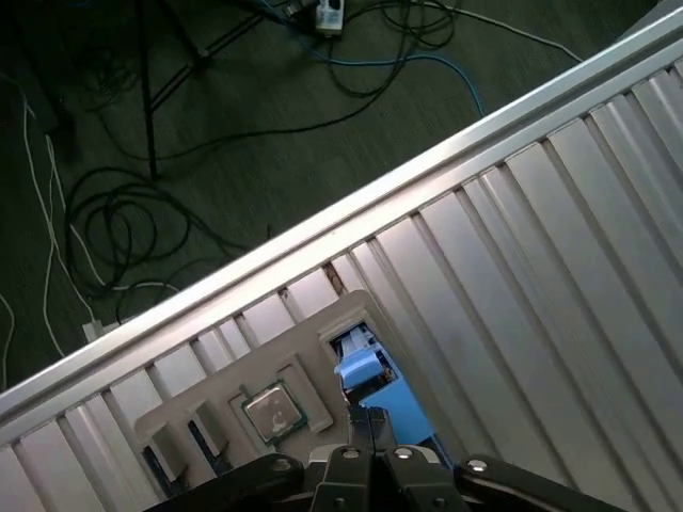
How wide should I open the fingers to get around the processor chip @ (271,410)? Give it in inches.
My estimate is 1.4in.
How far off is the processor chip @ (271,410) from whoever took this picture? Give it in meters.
I'd say 0.308m.
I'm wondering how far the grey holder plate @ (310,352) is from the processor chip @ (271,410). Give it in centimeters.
About 5.0cm, straight-line.
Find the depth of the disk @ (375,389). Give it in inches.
Estimated at 6.8in.
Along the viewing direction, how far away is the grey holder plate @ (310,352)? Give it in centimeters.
32.2cm from the camera.
